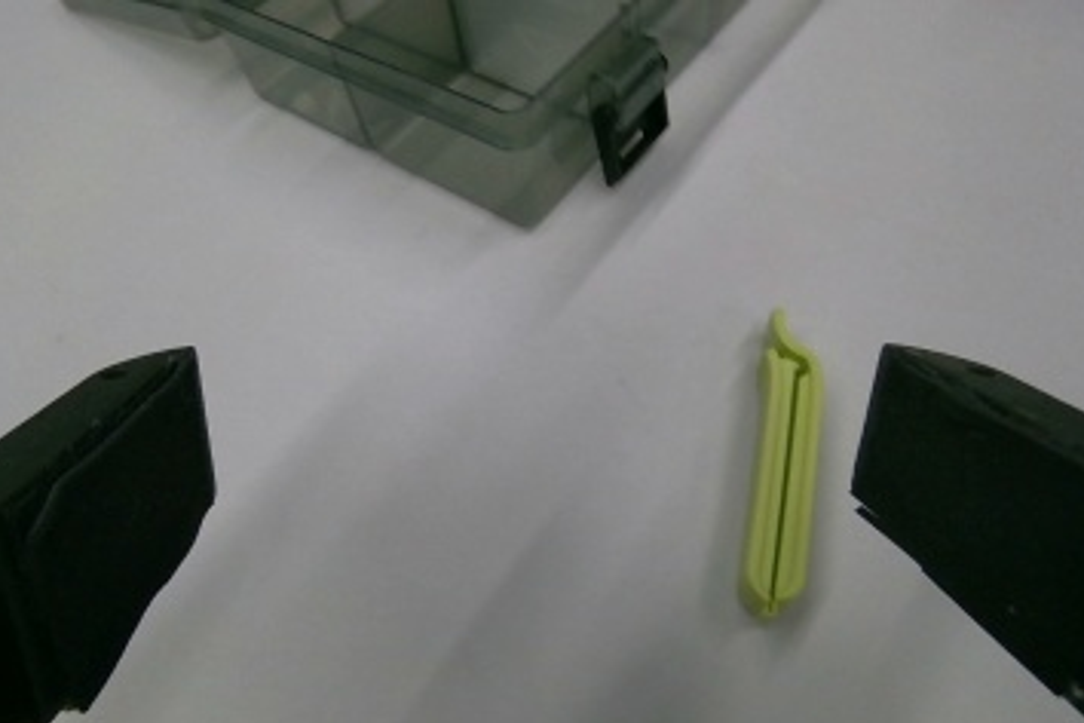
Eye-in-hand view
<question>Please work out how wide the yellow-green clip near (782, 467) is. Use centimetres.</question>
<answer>roughly 1.1cm</answer>
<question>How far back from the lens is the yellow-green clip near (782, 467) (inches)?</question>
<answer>roughly 5.4in</answer>
